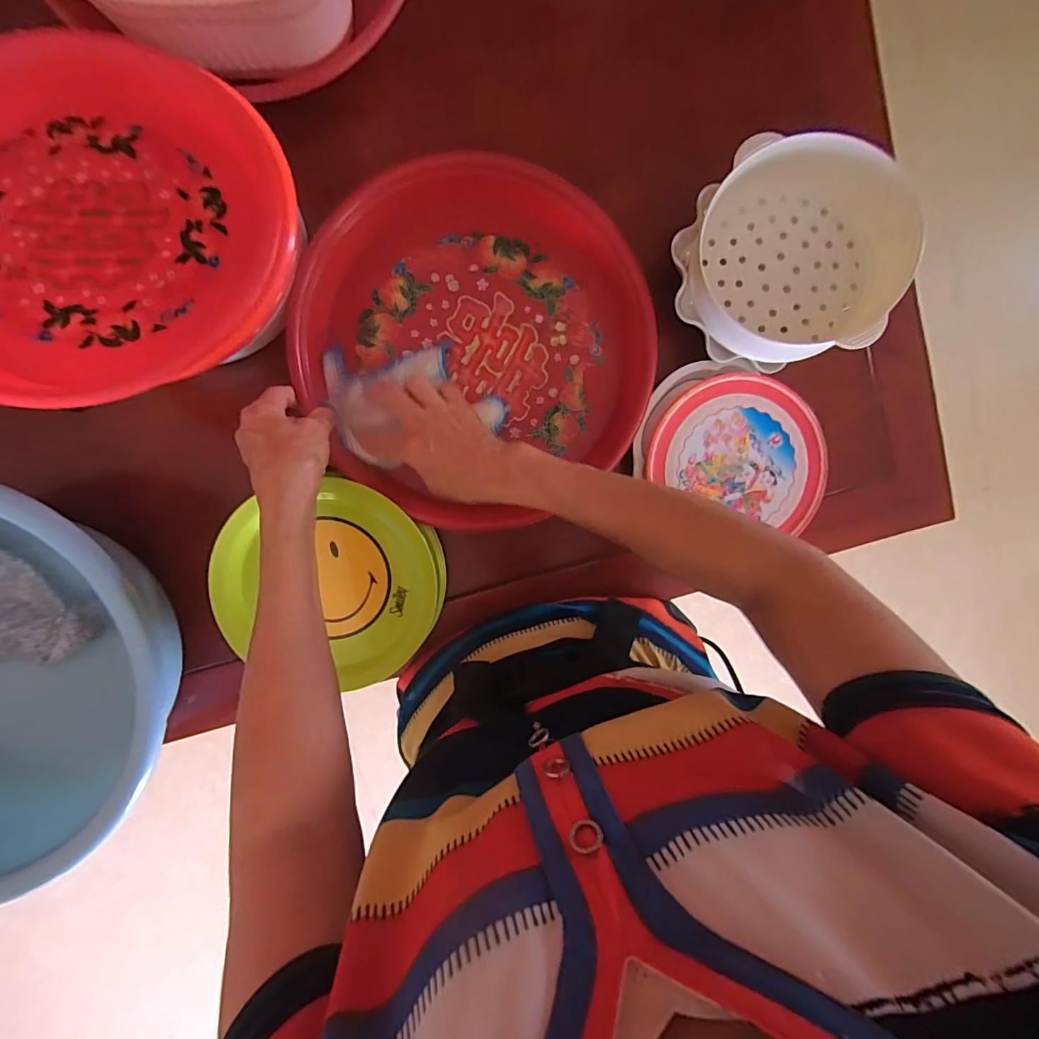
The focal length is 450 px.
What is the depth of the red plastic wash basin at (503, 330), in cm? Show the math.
Opposite edges: (470, 153), (470, 532)
Actual span: about 34.8 cm
Span in the image = 532 - 153 = 379 px
Distance from the camera = focal length * actual span / span in the image = 450 * 34.8 / 379 = 41.3 cm
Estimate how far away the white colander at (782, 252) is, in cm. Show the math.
Opposite edges: (670, 247), (923, 247)
Actual span: about 22.1 cm
Span in the image = 923 - 670 = 253 px
Distance from the camera = focal length * actual span / span in the image = 450 * 22.1 / 253 = 39.3 cm
